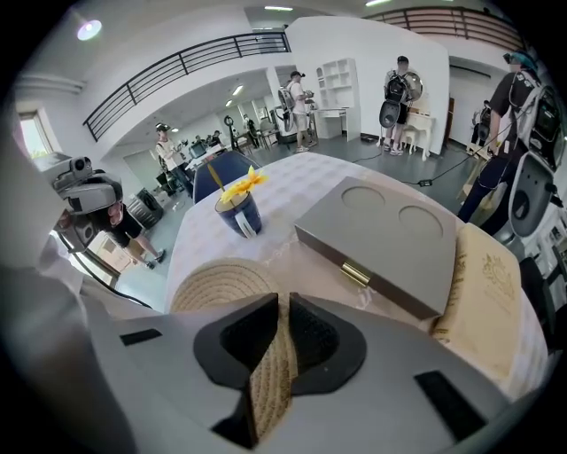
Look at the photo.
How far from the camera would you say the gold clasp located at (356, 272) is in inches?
That's 6.4 inches.
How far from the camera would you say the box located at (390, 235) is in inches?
That's 6.4 inches.
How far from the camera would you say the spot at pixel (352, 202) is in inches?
That's 8.9 inches.
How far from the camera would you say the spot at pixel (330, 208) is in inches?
That's 9.0 inches.
